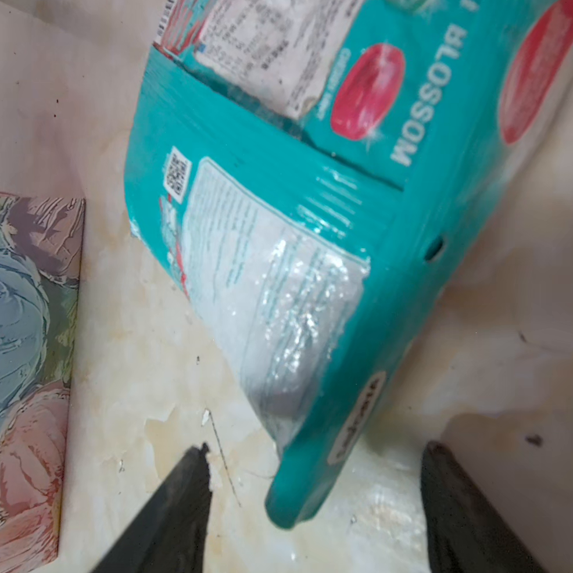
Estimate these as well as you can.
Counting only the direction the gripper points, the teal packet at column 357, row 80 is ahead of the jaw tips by 2 cm.
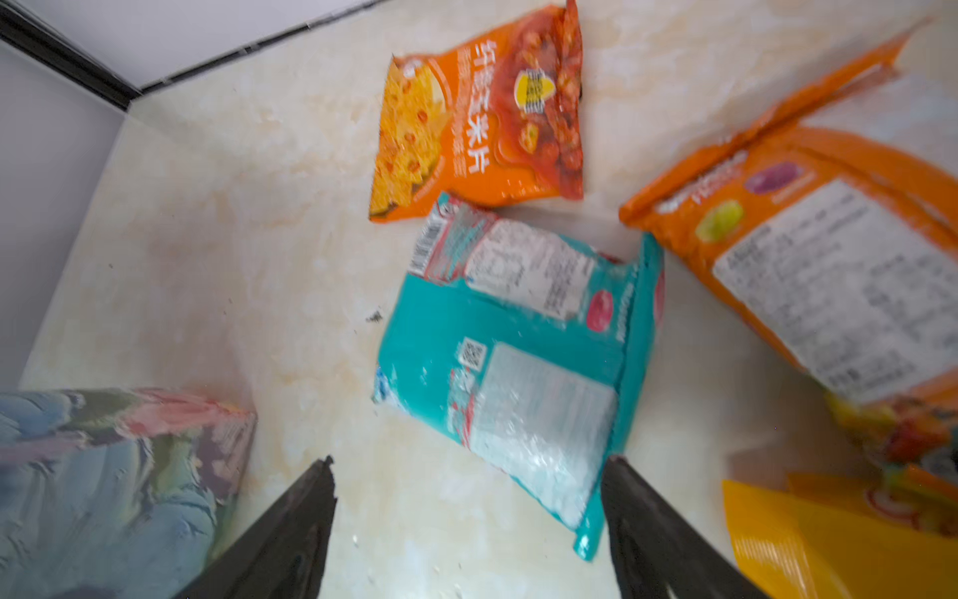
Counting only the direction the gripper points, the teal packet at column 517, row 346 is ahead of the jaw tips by 7 cm.
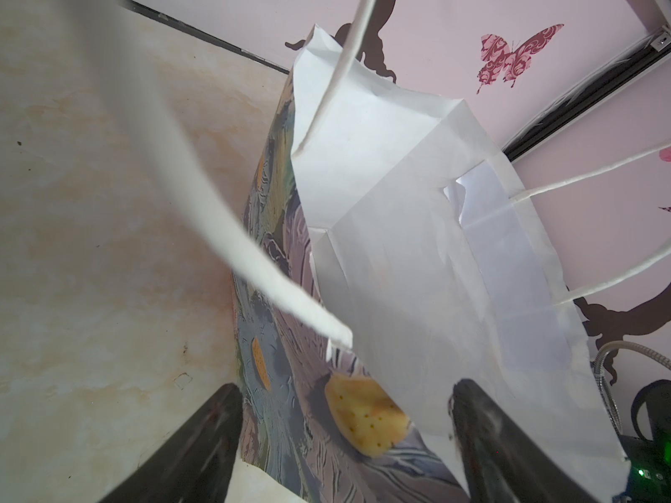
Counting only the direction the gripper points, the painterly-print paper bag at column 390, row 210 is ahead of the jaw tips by 17 cm.
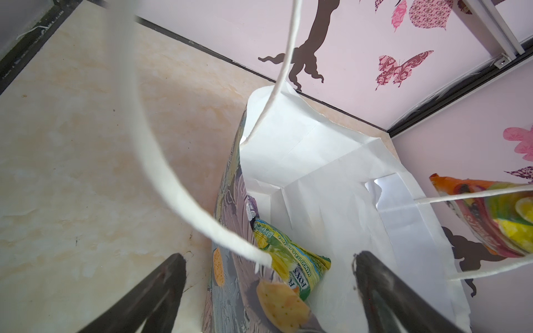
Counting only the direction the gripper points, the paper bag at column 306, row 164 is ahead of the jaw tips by 18 cm.
